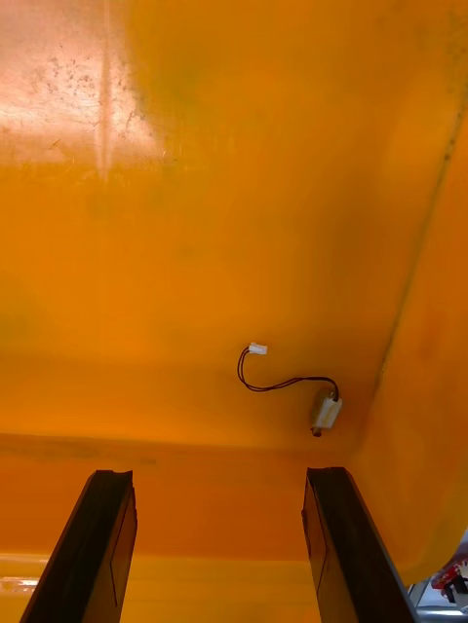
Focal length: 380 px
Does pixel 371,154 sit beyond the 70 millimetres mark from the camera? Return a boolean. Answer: true
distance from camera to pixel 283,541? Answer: Maybe 179 millimetres.
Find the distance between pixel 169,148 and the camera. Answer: Looks like 165 millimetres.
